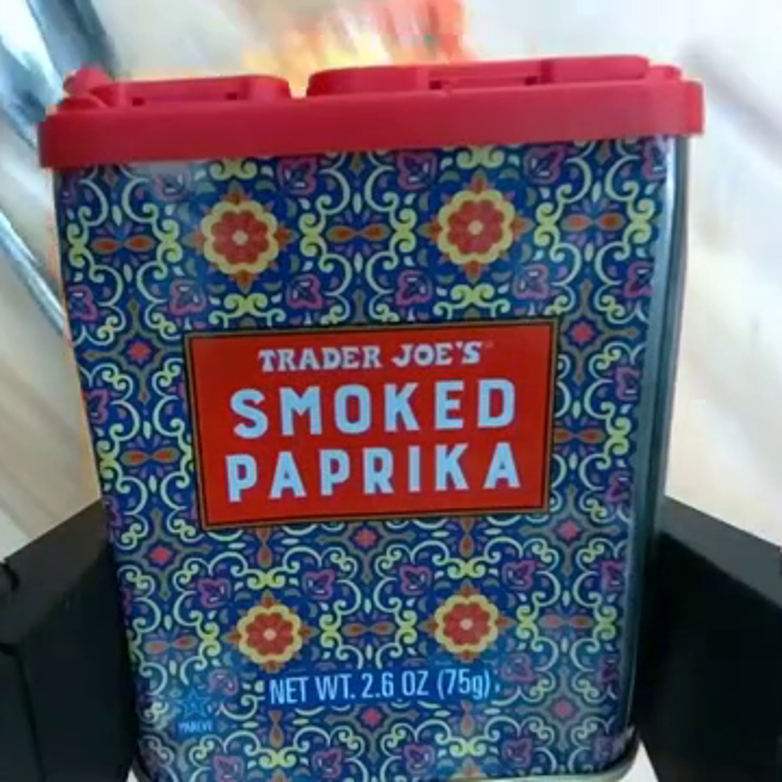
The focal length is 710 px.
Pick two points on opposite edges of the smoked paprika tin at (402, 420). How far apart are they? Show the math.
Actual size ≈ 5.8 cm
Opposite edges: (91, 428), (667, 415)
Size in pixels = sqrt((667 - 91)^2 + (428 - 415)^2) = 576 px
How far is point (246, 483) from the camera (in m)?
0.07
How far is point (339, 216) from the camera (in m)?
0.06
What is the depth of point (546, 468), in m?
0.07
